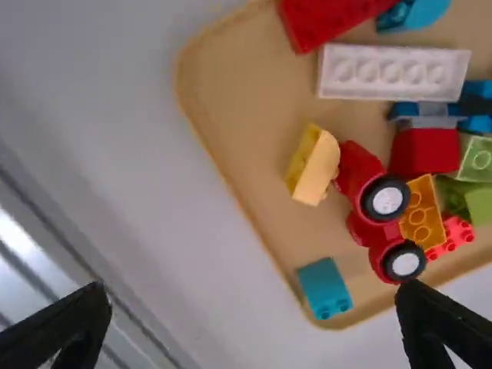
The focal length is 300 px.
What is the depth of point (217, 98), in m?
0.206
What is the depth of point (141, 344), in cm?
25.5
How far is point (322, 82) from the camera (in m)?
0.196
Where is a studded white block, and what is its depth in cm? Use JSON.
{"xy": [392, 73], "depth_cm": 19.8}
